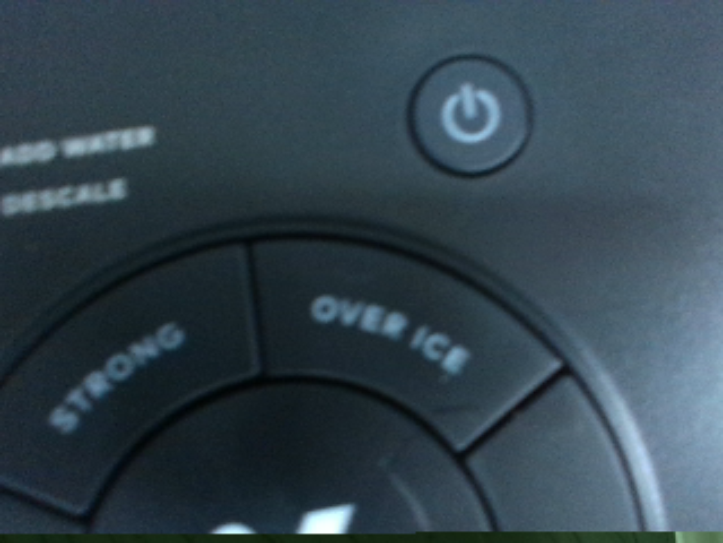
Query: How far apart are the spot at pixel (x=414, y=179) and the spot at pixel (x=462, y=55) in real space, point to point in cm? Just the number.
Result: 1.4
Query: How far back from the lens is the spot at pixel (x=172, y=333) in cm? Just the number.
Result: 6.5
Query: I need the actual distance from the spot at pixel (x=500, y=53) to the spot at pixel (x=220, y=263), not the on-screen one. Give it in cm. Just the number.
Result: 3.5
